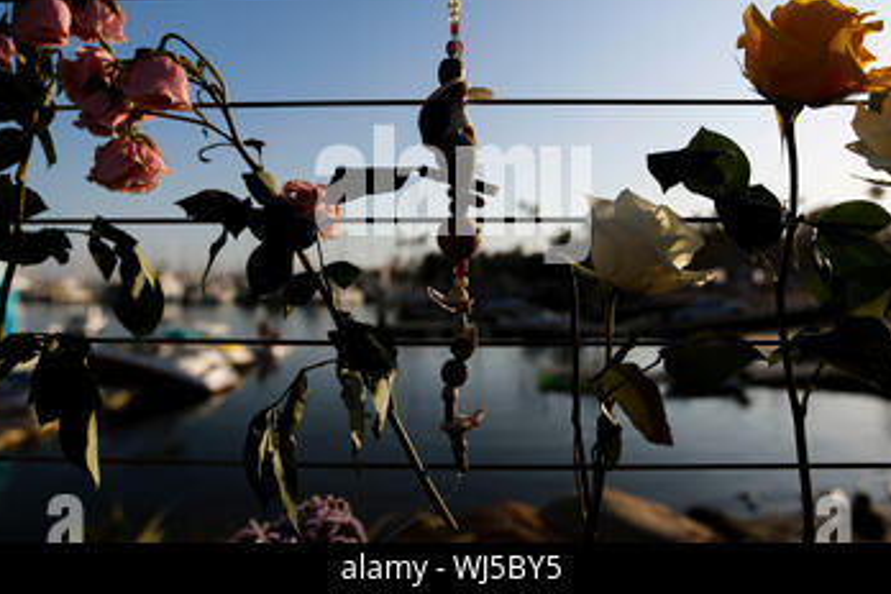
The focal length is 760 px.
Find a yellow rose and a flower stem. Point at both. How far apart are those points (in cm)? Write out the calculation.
Yellow rose: at (812, 52), depth ≈ 36.7 cm
Flower stem: at (787, 354), depth ≈ 38.0 cm
Gap in the image plane ≈ 14.8 cm
Depth gap = 38.0 − 36.7 = 1.3 cm
Distance = √(gap in the image plane² + depth gap²) = √(14.8² + 1.3²) = 14.9 cm
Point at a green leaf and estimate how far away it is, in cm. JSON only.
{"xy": [290, 444], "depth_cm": 45.8}
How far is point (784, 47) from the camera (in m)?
0.370
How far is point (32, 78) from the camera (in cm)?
49.5
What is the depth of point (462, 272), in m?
0.497
